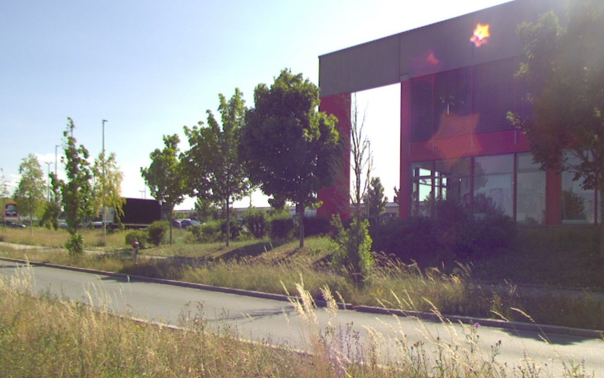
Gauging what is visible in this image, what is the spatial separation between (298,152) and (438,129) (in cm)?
894

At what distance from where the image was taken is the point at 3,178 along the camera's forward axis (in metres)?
56.1

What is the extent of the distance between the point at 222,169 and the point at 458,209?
13.0 m

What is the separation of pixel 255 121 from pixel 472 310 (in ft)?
49.6

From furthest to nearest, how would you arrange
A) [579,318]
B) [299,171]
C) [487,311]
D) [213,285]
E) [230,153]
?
[230,153]
[299,171]
[213,285]
[487,311]
[579,318]

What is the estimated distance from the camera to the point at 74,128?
22999 mm

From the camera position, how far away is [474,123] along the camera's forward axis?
2528cm

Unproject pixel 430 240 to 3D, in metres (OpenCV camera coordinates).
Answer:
(4.85, 1.87, 18.72)

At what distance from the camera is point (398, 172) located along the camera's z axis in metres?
28.0

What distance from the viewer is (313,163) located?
25.6 m

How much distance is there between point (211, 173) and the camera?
26.9m

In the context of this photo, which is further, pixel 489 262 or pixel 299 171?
pixel 299 171

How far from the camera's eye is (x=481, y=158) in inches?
992

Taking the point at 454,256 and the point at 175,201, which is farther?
the point at 175,201

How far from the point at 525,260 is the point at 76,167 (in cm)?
1875

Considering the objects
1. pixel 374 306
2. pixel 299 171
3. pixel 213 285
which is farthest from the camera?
pixel 299 171

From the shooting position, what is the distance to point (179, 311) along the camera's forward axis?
10125 millimetres

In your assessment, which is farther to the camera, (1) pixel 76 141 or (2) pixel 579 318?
(1) pixel 76 141

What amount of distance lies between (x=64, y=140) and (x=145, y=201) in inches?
1054

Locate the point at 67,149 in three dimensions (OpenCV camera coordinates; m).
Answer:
(-10.10, -1.63, 23.04)

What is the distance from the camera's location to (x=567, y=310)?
822cm

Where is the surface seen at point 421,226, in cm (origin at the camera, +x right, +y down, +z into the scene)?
(480, 144, 1993)

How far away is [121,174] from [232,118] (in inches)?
554
